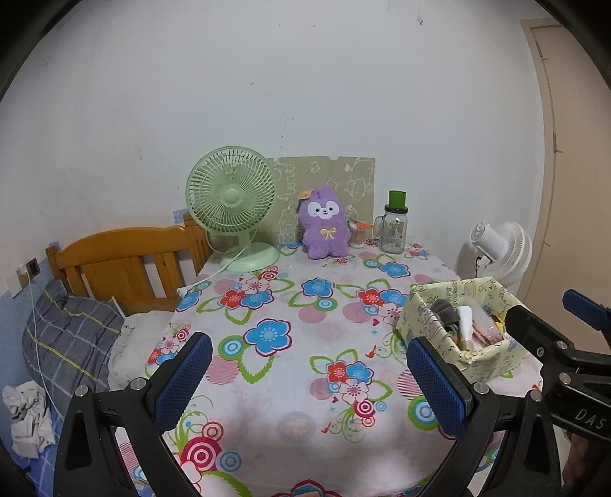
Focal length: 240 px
- Going to the green lid after the green desk fan, would the gripper head left or right?
= right
- In a left-right flipped copy of this picture, which side would the purple plush toy be on relative to the green desk fan, right or left?
= left
